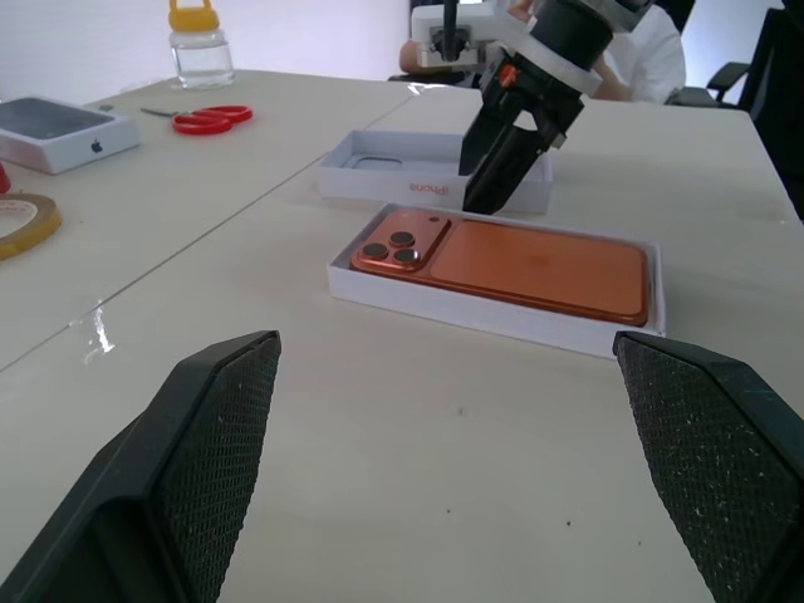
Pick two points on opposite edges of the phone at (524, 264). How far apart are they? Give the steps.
Physical size ≈ 15.7 cm
Opposite edges: (369, 236), (648, 287)
Size in pixels = √((648 - 369)² + (287 - 236)²) = 284 px
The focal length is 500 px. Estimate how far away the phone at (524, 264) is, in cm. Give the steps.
Distance from the camera = focal length × physical size / size in pixels = 500 × 15.7 / 284 = 27.6 cm
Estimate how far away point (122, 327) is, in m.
0.271
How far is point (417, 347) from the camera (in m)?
0.252
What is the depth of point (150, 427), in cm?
6.4
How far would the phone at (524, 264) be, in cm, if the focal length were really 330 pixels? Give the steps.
Distance from the camera = focal length × physical size / size in pixels = 330 × 15.7 / 284 = 18.2 cm
